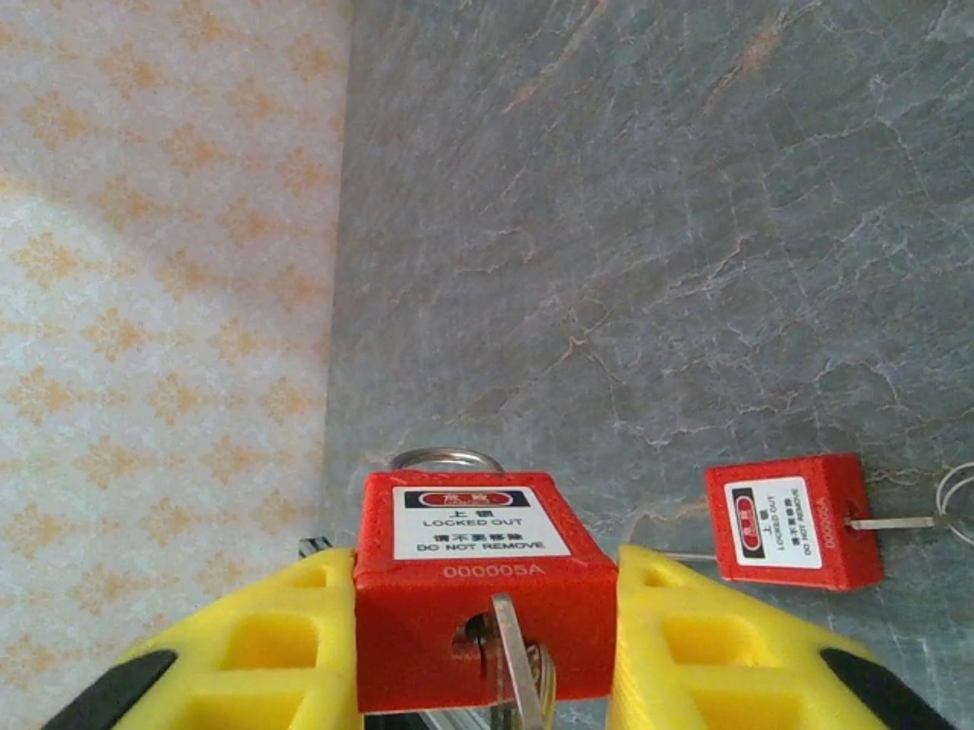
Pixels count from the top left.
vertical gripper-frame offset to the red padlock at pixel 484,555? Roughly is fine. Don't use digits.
ten millimetres up
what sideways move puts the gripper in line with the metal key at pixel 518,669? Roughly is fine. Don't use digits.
three millimetres to the right
